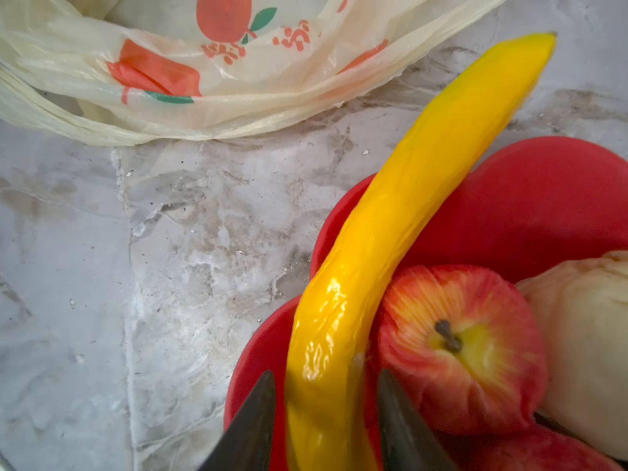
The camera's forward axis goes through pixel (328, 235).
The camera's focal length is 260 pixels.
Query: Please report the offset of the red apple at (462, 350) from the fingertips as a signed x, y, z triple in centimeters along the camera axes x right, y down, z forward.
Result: [4.6, -1.3, -0.4]
